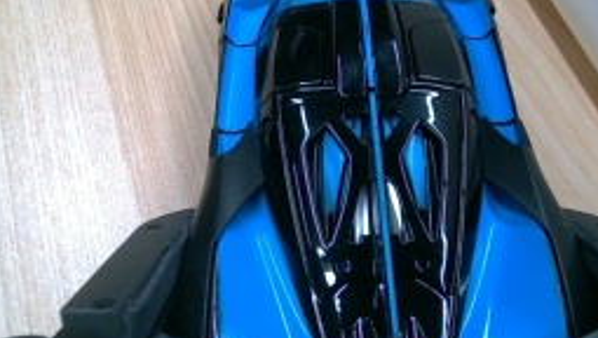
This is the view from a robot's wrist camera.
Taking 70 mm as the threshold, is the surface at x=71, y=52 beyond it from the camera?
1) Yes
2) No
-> 1
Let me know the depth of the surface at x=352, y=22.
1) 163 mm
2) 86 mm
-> 2
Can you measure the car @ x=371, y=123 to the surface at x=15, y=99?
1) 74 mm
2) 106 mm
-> 2
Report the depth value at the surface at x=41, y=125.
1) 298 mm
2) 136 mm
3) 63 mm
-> 2
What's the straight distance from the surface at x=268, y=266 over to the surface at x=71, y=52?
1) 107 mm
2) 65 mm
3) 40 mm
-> 1
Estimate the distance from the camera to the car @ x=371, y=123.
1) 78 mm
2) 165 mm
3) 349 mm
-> 1
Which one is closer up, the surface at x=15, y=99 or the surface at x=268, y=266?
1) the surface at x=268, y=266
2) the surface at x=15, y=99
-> 1
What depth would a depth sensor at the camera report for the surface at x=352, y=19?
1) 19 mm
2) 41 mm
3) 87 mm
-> 3
